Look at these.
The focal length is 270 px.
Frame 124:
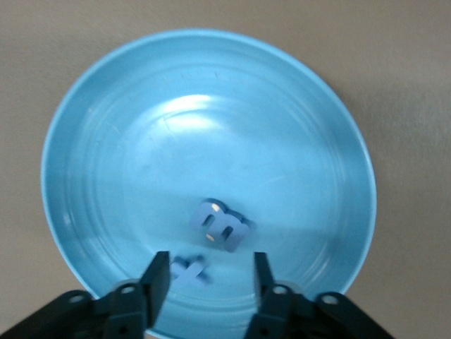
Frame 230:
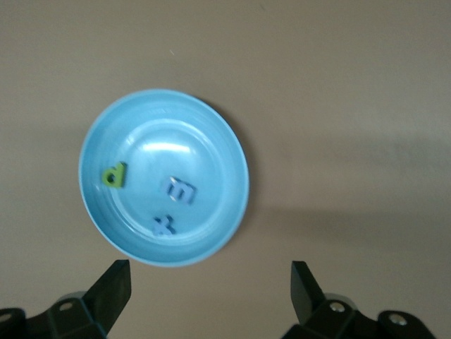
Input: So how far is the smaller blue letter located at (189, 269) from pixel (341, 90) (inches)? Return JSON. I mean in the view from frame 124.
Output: {"estimate_in": 6.0}
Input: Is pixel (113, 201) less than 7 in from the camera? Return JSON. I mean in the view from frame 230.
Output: {"estimate": false}
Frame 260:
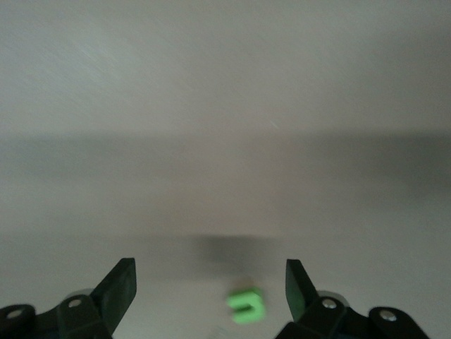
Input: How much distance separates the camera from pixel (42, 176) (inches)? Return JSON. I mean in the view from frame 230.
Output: {"estimate_in": 14.0}
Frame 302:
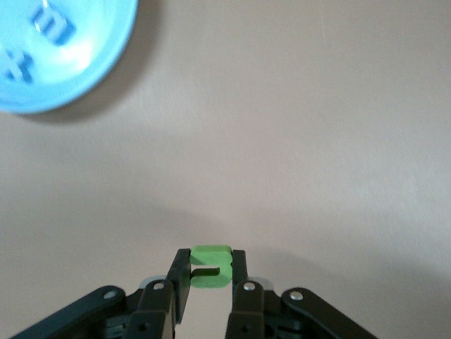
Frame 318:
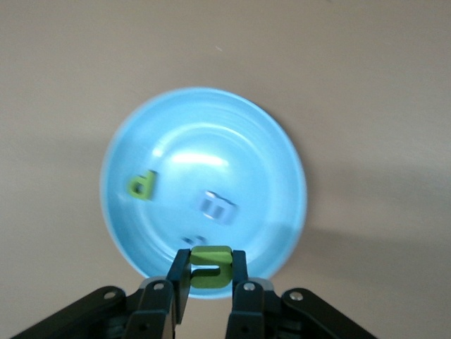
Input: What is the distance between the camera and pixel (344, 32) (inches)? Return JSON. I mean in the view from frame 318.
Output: {"estimate_in": 9.8}
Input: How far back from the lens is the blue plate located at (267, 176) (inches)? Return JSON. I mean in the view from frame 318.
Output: {"estimate_in": 10.2}
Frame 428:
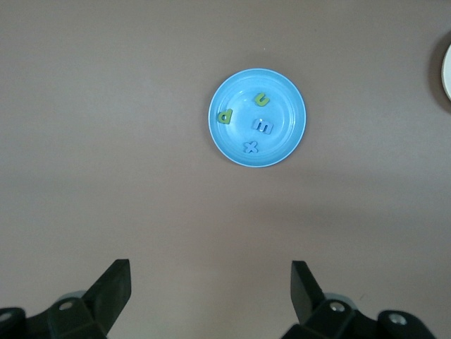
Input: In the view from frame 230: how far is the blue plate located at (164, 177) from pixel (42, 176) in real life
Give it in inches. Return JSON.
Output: {"estimate_in": 6.7}
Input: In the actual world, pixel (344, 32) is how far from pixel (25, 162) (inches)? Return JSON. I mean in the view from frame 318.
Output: {"estimate_in": 15.0}
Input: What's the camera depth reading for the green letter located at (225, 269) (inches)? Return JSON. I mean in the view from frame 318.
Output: {"estimate_in": 5.9}
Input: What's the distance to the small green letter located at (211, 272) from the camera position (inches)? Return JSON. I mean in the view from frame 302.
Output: {"estimate_in": 5.8}
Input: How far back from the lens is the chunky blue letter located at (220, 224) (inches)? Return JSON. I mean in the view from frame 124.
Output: {"estimate_in": 7.0}
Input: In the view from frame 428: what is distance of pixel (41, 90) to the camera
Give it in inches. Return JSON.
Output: {"estimate_in": 23.0}
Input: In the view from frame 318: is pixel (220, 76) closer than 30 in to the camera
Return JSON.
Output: {"estimate": true}
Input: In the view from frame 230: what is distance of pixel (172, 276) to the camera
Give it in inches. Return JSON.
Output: {"estimate_in": 13.7}
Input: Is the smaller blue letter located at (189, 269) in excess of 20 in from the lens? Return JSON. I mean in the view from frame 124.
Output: {"estimate": false}
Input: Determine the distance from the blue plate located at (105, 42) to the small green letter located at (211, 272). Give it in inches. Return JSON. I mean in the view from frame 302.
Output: {"estimate_in": 8.1}
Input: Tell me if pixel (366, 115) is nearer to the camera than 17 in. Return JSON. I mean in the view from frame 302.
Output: {"estimate": true}
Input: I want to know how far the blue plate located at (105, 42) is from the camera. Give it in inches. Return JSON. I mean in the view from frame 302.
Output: {"estimate_in": 9.0}
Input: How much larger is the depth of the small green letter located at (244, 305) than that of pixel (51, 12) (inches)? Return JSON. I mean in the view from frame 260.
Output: {"estimate_in": 1.5}
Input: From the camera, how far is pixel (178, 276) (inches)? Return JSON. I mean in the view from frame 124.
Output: {"estimate_in": 7.8}
